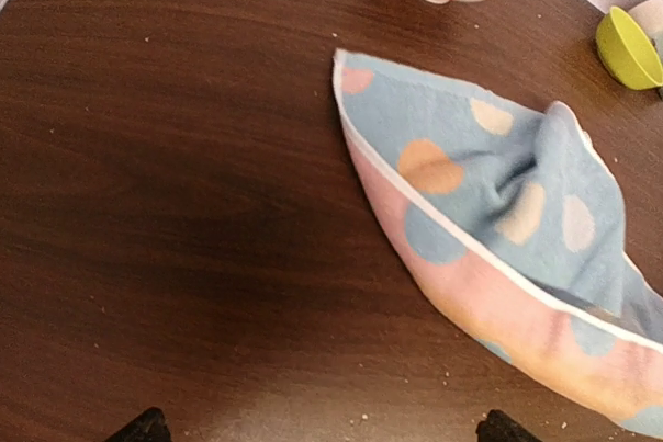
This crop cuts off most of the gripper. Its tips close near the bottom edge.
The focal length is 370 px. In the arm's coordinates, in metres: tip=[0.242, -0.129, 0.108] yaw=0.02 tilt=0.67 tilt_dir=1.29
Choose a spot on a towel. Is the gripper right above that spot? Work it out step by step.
Towel: at (495, 200)
Where the gripper would land: (281, 382)
Gap right in the image ≈ 0.130 m
Gap up in the image ≈ 0.107 m
Image right, in the arm's axes = (cos(yaw), sin(yaw)) = (cos(0.02), sin(0.02)) = (1.000, 0.020)
Image up, in the arm's axes = (-sin(yaw), cos(yaw)) = (-0.020, 1.000)
Move = gap right × image right + gap up × image up = 0.130 × (1.000, 0.020) + 0.107 × (-0.020, 1.000) = (0.128, 0.110) m
Target = tip + move = (0.242, -0.129) + (0.128, 0.110) = (0.370, -0.019) m
Length of the move = √(0.128² + 0.110²) = 0.169 m
Lined up (within 0.02 m)? 0.169 ≥ 0.02, so no
